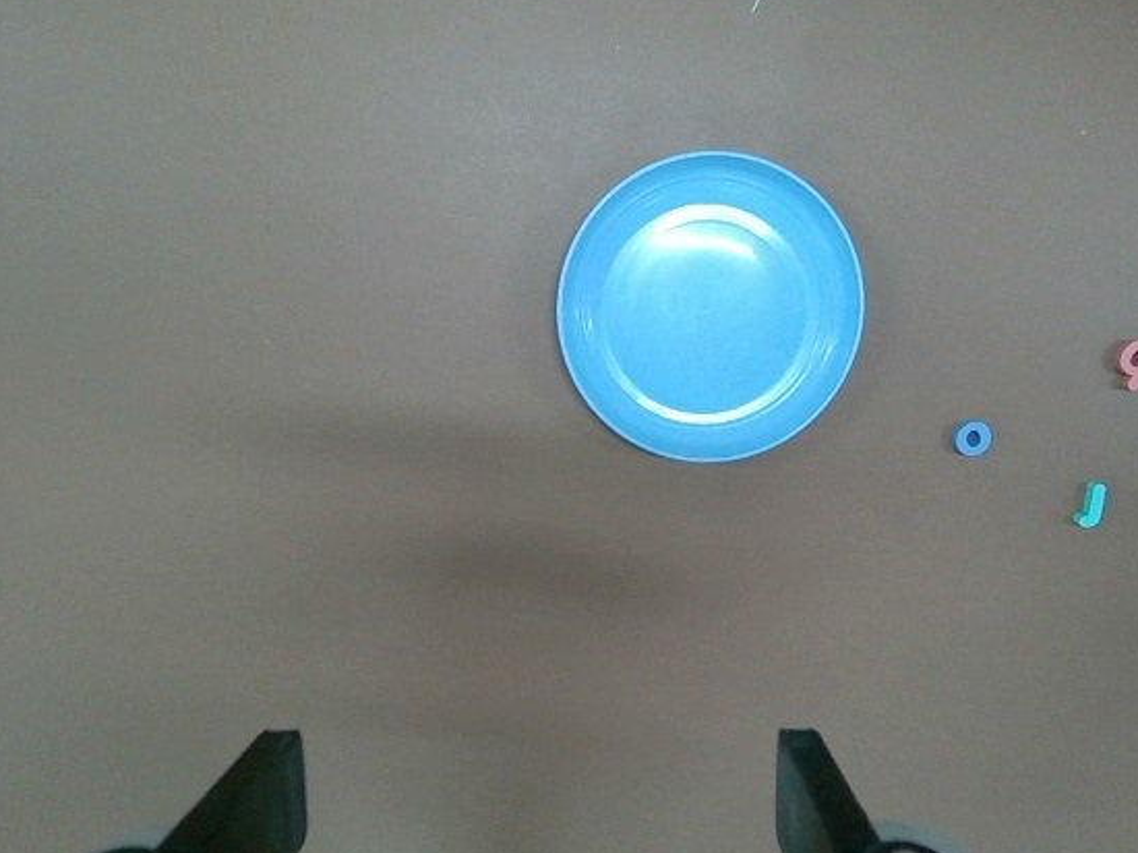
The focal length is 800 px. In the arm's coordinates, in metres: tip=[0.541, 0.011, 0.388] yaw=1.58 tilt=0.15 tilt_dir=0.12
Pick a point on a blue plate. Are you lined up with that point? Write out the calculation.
Blue plate: at (708, 309)
Spot straight below the gripper: (568, 399)
Offset right in the image: about 0.095 m
Offset up in the image: about 0.058 m
Image right, in the arm's axes = (cos(yaw), sin(yaw)) = (cos(1.58), sin(1.58)) = (-0.009, 1.000)
Image up, in the arm's axes = (-sin(yaw), cos(yaw)) = (-1.000, -0.009)
Move = offset right * image right + offset up * image up = 0.095 * (-0.009, 1.000) + 0.058 * (-1.000, -0.009) = (-0.059, 0.094) m
Goal = tip + move = (0.541, 0.011) + (-0.059, 0.094) = (0.482, 0.105) m
Length of the move = sqrt((-0.059)^2 + 0.094^2) = 0.111 m
Lined up (within 0.02 m)? 0.111 >= 0.02, so no
